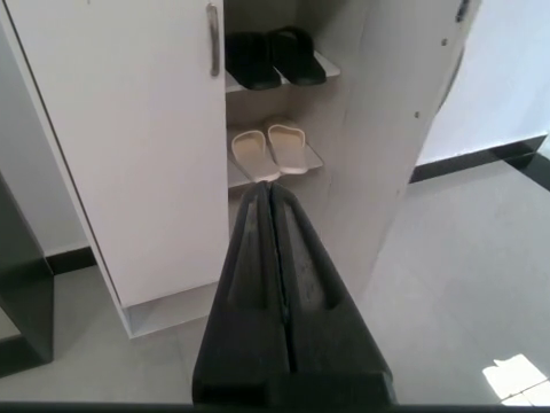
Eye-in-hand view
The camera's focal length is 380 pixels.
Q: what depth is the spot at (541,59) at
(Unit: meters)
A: About 1.46 m from the camera.
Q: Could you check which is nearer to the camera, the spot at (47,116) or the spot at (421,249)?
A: The spot at (47,116) is the nearer one.
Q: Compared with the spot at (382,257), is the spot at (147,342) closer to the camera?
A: yes
